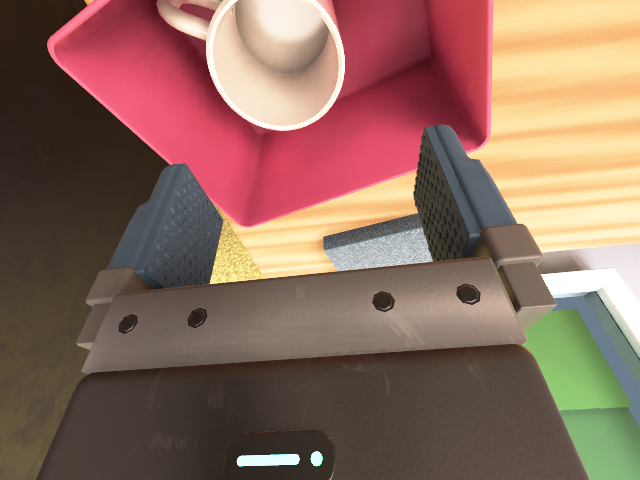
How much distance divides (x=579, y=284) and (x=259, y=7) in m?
1.02

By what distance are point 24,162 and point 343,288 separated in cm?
82.5

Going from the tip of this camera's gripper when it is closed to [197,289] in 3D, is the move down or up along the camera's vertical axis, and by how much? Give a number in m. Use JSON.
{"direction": "down", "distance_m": 0.039}

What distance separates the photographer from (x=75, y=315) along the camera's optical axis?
0.66m

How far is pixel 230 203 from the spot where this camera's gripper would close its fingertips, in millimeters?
135

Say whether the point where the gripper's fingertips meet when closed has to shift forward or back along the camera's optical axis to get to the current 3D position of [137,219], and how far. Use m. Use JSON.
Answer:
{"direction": "back", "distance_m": 0.027}

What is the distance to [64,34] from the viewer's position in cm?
13.4

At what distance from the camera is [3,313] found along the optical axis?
528mm

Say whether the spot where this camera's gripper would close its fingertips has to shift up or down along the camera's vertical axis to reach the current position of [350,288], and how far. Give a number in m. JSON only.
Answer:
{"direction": "down", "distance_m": 0.038}

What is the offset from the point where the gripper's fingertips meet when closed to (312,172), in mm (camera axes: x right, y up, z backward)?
(-1, 33, -125)

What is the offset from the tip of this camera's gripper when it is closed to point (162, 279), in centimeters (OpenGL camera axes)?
(-4.7, -4.0, 3.2)

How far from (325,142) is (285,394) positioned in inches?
9.70

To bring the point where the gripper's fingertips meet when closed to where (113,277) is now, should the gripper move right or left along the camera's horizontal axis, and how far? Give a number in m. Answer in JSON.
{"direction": "left", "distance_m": 0.056}

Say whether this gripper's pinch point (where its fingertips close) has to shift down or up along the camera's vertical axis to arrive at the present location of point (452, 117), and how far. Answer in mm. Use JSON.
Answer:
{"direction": "up", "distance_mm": 65}

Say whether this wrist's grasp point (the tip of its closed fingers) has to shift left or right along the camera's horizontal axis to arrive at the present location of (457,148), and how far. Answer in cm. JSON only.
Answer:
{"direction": "right", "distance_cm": 5.2}

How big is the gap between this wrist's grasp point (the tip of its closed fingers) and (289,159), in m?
0.16

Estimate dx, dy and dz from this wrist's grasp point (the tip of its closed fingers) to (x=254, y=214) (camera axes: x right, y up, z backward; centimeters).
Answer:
(-5.3, -0.4, -12.9)

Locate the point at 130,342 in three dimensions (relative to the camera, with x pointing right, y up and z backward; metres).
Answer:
(-0.044, -0.024, -0.067)

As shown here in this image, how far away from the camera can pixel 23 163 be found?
590 mm

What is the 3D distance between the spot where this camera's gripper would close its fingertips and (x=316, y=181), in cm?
11.8
